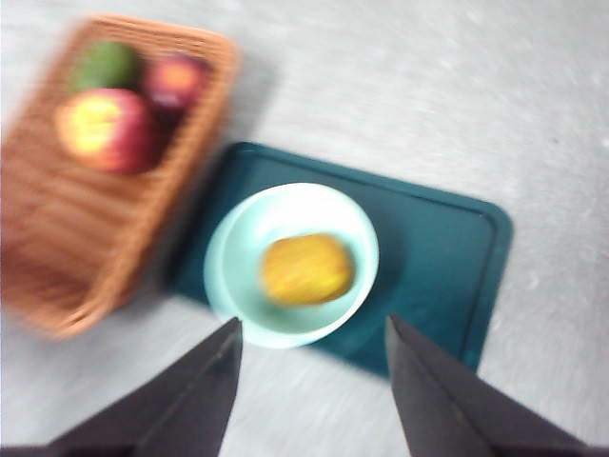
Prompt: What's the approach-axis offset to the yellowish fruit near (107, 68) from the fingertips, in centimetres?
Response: Something like 31.6 centimetres.

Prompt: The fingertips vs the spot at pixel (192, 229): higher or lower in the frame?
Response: The fingertips are lower in the frame.

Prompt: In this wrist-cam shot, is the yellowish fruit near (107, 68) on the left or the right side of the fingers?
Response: For the yellowish fruit near (107, 68), it's left.

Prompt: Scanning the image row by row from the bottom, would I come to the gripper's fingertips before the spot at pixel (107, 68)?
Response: Yes.

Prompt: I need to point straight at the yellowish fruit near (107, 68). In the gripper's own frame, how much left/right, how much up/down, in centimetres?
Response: Go 18.7 centimetres to the left and 6.5 centimetres up.

